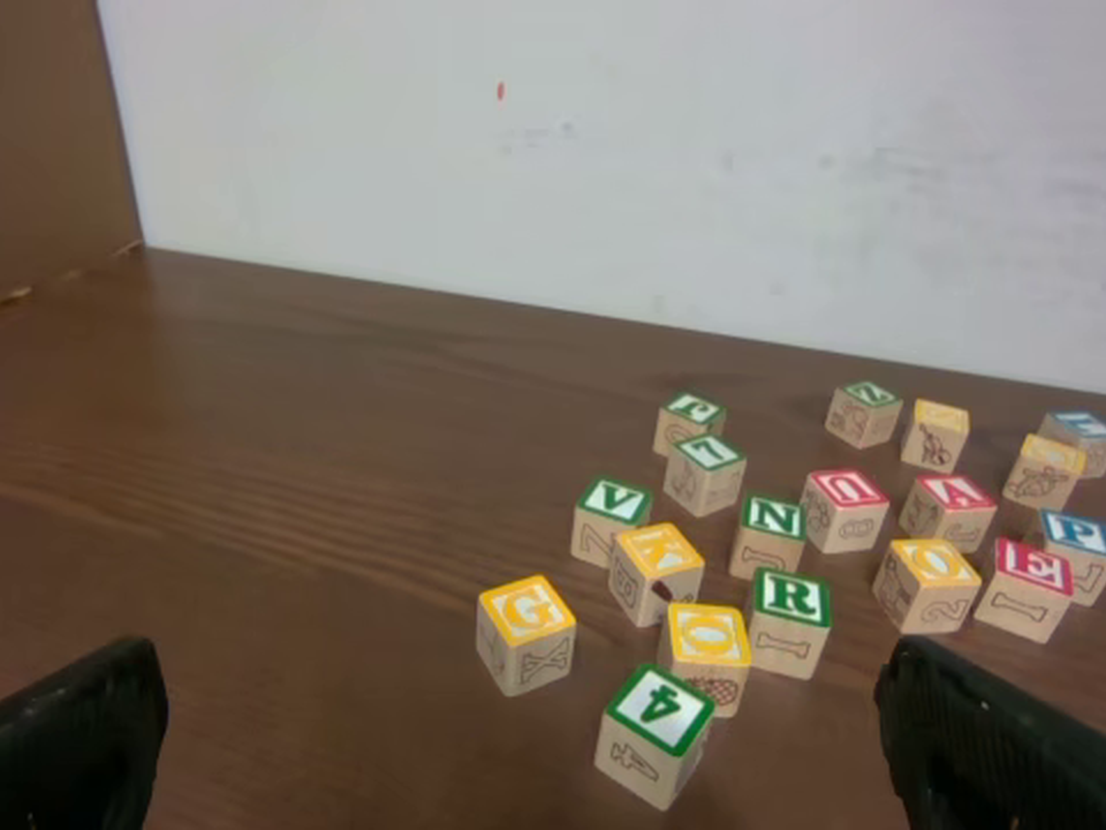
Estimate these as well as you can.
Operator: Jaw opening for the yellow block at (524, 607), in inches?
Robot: 1.1 in, roughly.
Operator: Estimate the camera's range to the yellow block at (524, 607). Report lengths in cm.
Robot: Maybe 29.6 cm.
